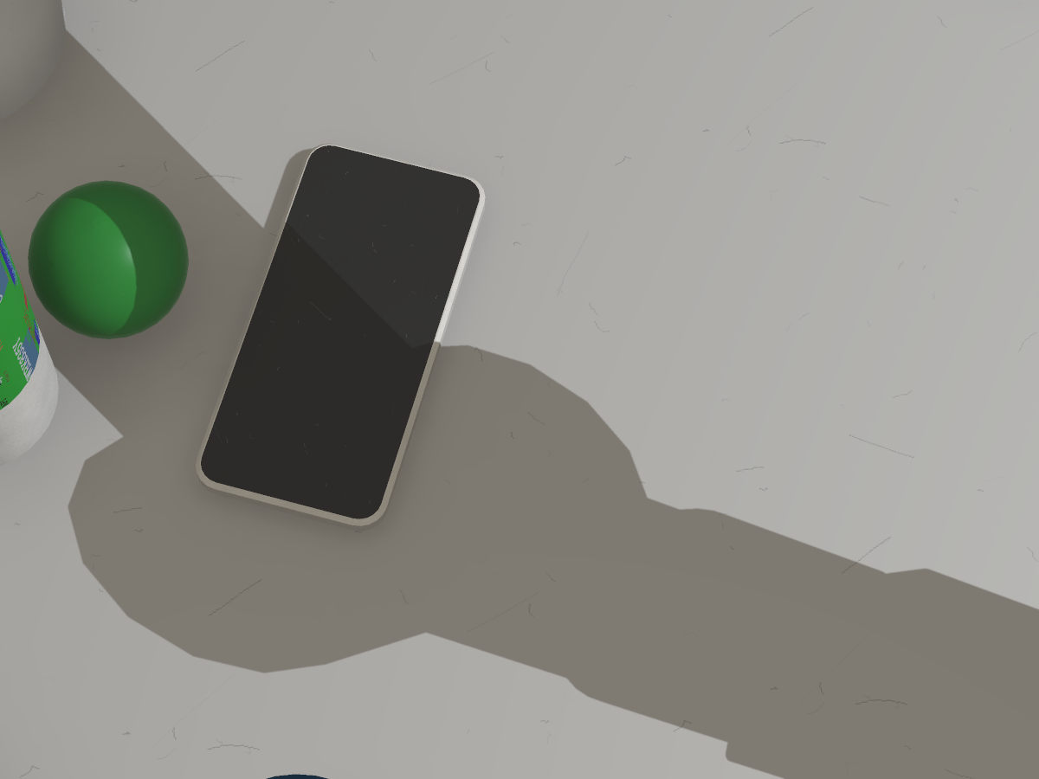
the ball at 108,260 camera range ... 84.4 cm
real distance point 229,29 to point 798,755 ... 35.6 cm
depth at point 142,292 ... 85.2 cm
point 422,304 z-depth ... 88.8 cm
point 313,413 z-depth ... 87.0 cm
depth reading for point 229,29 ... 94.6 cm
